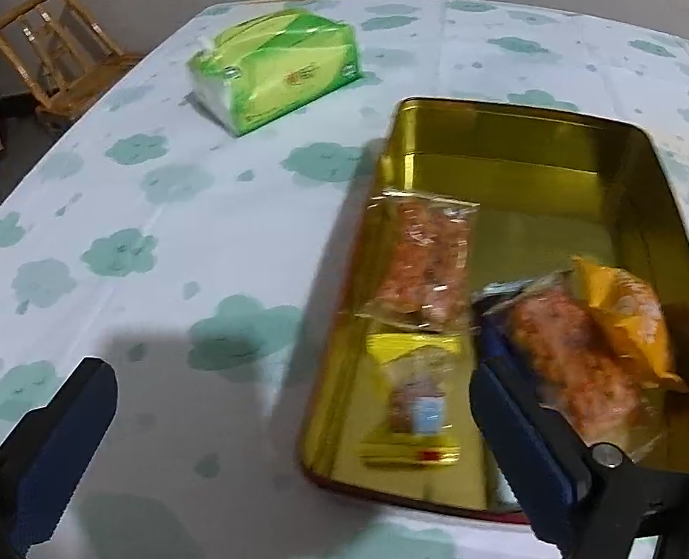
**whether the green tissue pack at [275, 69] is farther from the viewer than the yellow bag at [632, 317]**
yes

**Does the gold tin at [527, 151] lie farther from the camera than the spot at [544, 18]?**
no

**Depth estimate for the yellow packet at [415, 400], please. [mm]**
181 millimeters, roughly.

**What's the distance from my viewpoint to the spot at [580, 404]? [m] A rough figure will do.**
I'd say 0.16 meters.

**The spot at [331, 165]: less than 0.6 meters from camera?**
yes

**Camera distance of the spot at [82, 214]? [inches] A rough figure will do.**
The camera is 12 inches from the spot at [82, 214].

